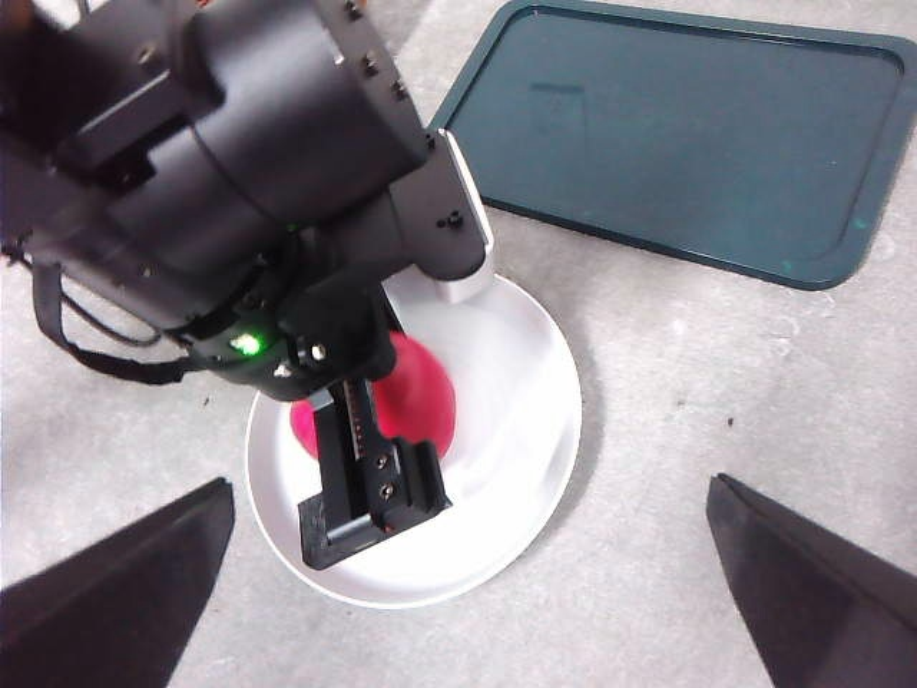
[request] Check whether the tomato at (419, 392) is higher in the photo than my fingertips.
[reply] Yes.
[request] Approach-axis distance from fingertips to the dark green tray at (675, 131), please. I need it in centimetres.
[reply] Approximately 29.6 centimetres.
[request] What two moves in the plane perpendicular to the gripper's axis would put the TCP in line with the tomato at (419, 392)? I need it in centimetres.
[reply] Left by 2.4 centimetres, down by 5.8 centimetres.
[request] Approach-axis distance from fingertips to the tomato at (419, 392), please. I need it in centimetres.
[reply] Approximately 16.7 centimetres.
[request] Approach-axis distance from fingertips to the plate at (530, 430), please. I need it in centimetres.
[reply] Approximately 18.5 centimetres.
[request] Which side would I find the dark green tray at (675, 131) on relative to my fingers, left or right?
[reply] Right.
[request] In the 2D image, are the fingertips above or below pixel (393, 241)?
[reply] Below.
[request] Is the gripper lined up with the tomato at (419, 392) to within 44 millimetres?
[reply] No.
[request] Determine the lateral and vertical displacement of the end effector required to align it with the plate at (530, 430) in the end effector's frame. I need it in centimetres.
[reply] Right by 3.0 centimetres, down by 8.8 centimetres.
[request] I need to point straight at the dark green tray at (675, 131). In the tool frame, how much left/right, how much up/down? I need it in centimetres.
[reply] Right by 12.0 centimetres, up by 5.0 centimetres.
